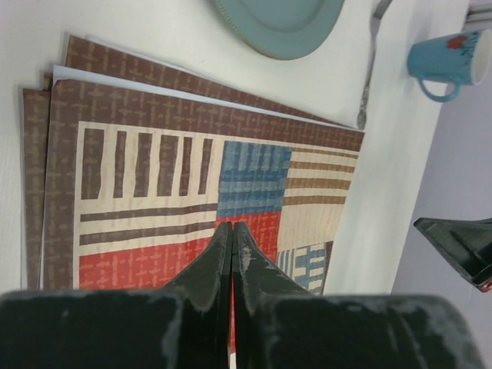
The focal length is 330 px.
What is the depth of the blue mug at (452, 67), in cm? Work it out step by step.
True size ~ 9.3 cm
Edge pixels: (446, 35), (458, 92)
Size in the image = sqrt((458 - 446)**2 + (92 - 35)**2) = 58 px
Depth = focal length * true size / size in the image = 330 * 9.3 / 58 = 52.9 cm
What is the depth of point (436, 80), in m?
0.55
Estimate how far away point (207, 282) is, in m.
0.08
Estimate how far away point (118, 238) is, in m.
0.28
